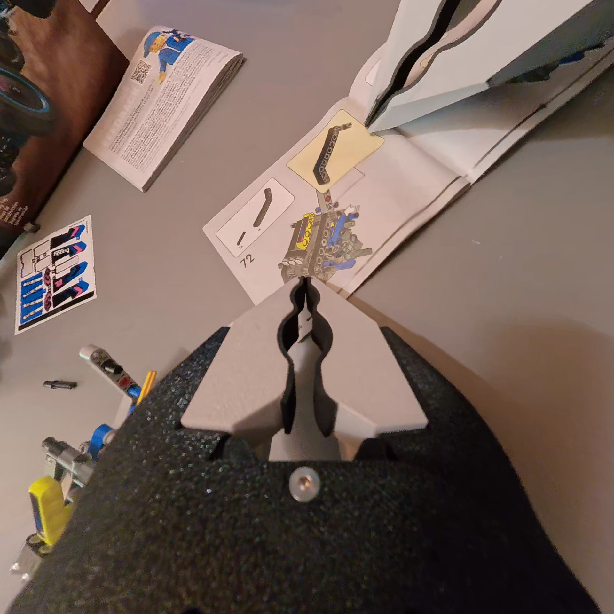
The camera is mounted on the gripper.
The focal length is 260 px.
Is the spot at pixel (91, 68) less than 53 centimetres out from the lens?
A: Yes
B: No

A

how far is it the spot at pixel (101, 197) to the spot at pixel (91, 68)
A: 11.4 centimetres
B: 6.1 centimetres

A

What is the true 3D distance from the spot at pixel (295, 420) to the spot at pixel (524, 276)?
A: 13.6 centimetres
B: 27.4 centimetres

A

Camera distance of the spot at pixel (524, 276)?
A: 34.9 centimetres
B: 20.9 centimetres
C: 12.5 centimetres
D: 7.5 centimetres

C

